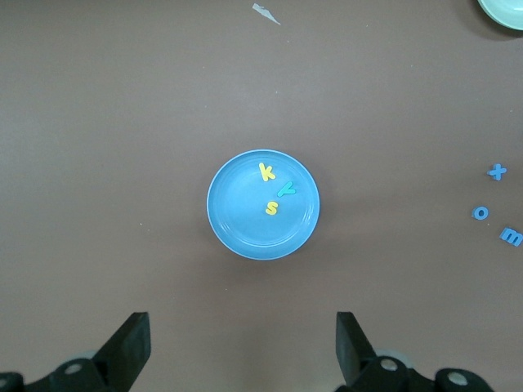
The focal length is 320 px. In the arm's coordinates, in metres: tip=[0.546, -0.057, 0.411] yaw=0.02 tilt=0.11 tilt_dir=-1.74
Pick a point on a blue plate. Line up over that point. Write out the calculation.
Blue plate: pixel (262, 196)
Going straight down, the gripper lands at: (262, 189)
Gap right in the image ≈ 0.000 m
Gap up in the image ≈ -0.012 m
Image right, in the arm's axes = (cos(yaw), sin(yaw)) = (cos(0.02), sin(0.02)) = (1.000, 0.020)
Image up, in the arm's axes = (-sin(yaw), cos(yaw)) = (-0.020, 1.000)
Move = gap right × image right + gap up × image up = 0.000 × (1.000, 0.020) + (-0.012) × (-0.020, 1.000) = (0.000, -0.012) m
New position = tip + move = (0.546, -0.057) + (0.000, -0.012) = (0.546, -0.069) m
Length of the move = √(0.000² + (-0.012)²) = 0.012 m
Already lined up (within 0.02 m)? 0.012 < 0.02, so yes
